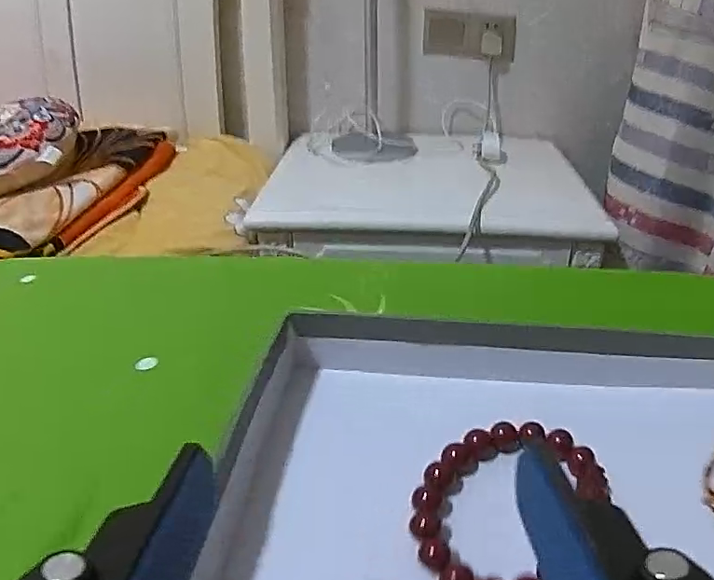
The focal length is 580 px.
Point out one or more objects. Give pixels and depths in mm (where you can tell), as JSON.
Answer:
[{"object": "shallow grey tray", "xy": [556, 341], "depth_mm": 248}, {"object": "white nightstand", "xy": [425, 201], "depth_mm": 804}, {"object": "dark red bead bracelet", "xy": [467, 528]}]

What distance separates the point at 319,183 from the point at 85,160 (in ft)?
1.32

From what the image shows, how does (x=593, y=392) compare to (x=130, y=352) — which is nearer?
(x=593, y=392)

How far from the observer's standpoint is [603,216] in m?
0.78

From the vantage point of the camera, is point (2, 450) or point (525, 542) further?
point (2, 450)

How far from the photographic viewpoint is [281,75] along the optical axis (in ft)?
3.40

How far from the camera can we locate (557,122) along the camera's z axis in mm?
1064

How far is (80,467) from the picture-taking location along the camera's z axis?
215mm

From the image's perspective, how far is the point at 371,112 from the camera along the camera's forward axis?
1028 millimetres

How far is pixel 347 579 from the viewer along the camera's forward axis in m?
0.17

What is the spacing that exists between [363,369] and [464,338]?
1.91 inches

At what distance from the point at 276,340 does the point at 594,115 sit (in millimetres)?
1020

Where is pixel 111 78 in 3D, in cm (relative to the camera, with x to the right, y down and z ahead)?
(-50.2, -43.5, 104.8)

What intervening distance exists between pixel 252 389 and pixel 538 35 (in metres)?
1.00

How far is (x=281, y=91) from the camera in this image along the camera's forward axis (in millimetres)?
1048

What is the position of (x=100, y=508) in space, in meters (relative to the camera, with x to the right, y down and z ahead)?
(-0.101, 0.085, 0.198)

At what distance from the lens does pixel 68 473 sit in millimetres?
212

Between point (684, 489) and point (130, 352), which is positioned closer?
point (684, 489)
